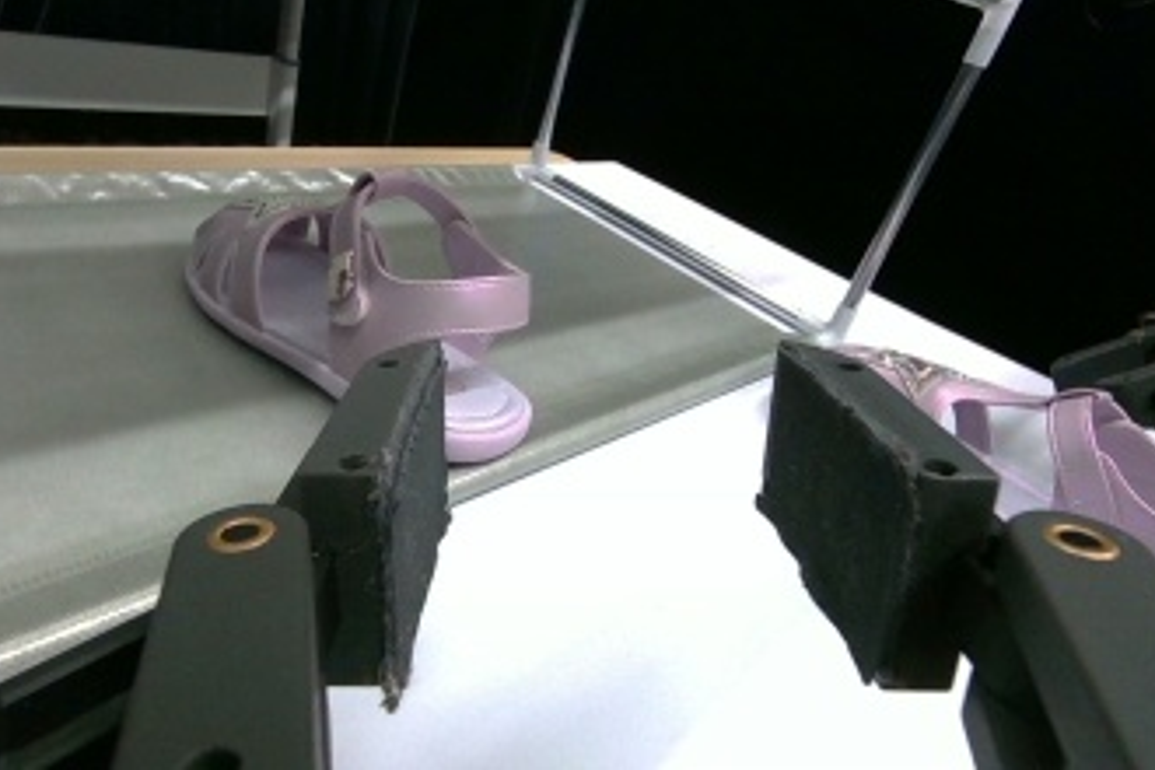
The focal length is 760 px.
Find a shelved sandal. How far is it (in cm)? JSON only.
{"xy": [292, 281], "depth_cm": 32.7}
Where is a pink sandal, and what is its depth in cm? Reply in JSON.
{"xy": [1121, 481], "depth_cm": 26.7}
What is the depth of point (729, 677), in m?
0.216
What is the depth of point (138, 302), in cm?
29.5
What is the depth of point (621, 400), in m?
0.324
